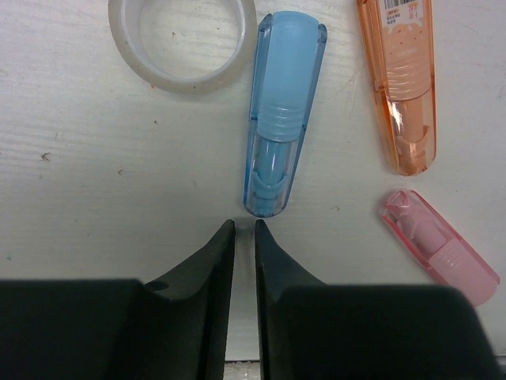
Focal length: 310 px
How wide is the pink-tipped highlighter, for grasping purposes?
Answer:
24 mm
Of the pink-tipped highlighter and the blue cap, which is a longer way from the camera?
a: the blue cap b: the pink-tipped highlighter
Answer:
b
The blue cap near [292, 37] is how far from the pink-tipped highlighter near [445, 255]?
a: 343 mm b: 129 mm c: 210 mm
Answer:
b
